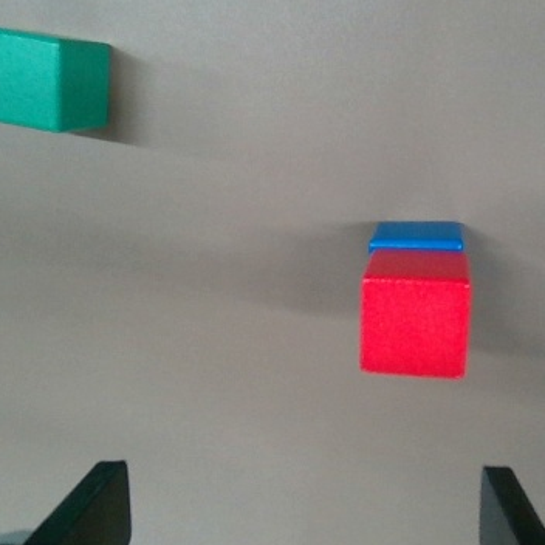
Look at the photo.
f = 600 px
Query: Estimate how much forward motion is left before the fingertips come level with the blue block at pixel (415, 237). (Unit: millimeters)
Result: Roughly 166 millimeters.
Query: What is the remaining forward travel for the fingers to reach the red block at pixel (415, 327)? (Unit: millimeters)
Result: Something like 114 millimeters.
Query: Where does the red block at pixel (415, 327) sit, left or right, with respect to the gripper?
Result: Right, that's it.
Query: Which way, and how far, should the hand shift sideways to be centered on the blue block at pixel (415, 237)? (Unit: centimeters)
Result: Best guess: 4.7 centimeters right.
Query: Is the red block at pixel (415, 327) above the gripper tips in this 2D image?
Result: Yes.
